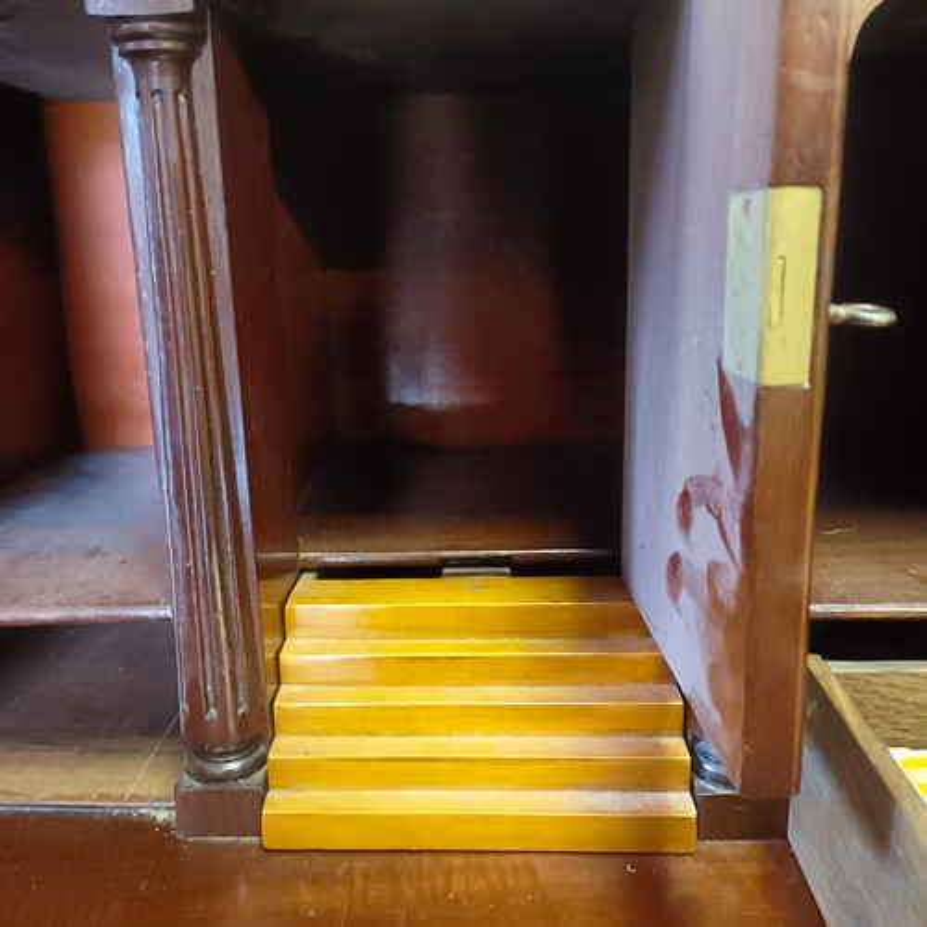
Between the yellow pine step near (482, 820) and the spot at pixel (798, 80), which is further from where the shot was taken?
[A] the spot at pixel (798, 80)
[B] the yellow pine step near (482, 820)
B
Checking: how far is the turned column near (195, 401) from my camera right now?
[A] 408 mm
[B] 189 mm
A
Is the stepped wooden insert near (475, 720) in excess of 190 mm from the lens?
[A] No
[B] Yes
B
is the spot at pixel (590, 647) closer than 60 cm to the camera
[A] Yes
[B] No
A
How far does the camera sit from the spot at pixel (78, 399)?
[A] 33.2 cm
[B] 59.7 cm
B
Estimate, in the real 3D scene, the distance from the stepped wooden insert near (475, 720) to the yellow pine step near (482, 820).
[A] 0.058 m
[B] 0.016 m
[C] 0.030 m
C
